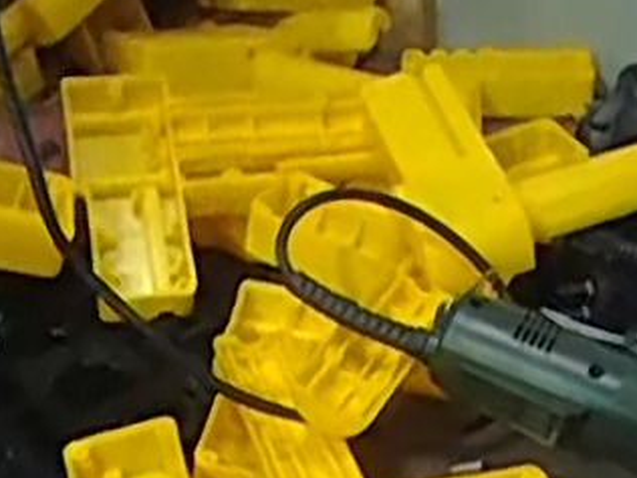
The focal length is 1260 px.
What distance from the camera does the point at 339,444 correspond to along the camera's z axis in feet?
1.543

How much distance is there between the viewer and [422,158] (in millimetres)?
571

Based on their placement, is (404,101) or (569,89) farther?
(569,89)

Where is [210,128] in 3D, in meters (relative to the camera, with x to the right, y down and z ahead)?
(-0.051, -0.053, 0.618)

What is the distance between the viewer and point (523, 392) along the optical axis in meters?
0.460

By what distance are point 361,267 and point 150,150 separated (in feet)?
0.409

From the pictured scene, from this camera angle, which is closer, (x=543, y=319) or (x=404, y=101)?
(x=543, y=319)

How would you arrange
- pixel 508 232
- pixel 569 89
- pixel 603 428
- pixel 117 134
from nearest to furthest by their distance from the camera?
pixel 603 428, pixel 508 232, pixel 117 134, pixel 569 89

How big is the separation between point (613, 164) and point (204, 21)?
0.320 meters

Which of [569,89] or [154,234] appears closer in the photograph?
[154,234]

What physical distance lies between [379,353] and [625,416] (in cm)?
10.0

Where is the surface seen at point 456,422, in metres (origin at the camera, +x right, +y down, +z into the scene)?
(0.057, 0.076, 0.514)

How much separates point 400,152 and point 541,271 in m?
0.084

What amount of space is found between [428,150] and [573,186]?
7.2 cm

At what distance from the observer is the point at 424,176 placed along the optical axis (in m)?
0.570

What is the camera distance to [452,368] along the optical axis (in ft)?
1.555

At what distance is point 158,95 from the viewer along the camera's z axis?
0.617 meters

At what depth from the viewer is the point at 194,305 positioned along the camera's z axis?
22.80 inches

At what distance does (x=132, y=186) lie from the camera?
1.997ft

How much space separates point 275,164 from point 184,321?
9.2 cm

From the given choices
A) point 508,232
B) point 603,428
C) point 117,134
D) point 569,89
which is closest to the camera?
point 603,428

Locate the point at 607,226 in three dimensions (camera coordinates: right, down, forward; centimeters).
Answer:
(13.3, -0.6, 57.3)

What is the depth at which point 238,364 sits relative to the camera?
0.513 m
